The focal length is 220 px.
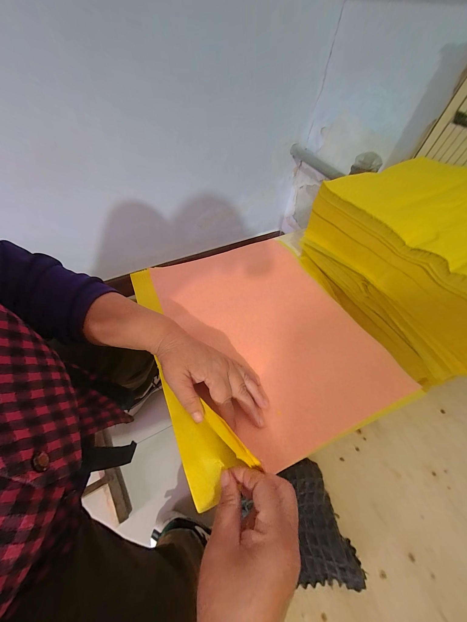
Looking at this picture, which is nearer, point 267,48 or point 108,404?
point 108,404

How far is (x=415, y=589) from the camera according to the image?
25.1 centimetres

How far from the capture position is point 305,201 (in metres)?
0.96

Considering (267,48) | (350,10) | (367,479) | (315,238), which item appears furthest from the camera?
(350,10)

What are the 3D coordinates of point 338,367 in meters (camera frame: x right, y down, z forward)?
(0.144, 0.078, 0.295)

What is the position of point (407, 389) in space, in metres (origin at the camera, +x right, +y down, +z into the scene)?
(0.225, 0.102, 0.279)

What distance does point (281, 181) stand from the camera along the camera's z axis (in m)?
0.94

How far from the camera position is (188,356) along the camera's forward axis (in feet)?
0.82

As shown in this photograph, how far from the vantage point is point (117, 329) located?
0.860 ft

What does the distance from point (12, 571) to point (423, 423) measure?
0.51 meters

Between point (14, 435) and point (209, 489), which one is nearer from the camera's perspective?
point (14, 435)

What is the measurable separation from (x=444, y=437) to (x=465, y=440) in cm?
3.4

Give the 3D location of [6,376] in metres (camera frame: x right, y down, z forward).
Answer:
(-0.188, 0.055, 0.178)

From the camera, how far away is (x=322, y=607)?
0.787 ft

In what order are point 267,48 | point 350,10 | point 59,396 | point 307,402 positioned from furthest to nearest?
point 350,10 → point 267,48 → point 307,402 → point 59,396

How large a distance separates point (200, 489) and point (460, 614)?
12.97 inches

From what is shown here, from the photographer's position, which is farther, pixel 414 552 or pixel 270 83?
pixel 270 83

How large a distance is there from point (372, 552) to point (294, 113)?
48.42 inches

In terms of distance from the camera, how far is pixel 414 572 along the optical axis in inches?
10.21

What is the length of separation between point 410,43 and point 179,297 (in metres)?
0.79

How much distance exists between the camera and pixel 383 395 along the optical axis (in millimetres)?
277

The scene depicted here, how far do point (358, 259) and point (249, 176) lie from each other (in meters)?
0.62

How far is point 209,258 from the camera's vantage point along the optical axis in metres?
0.43
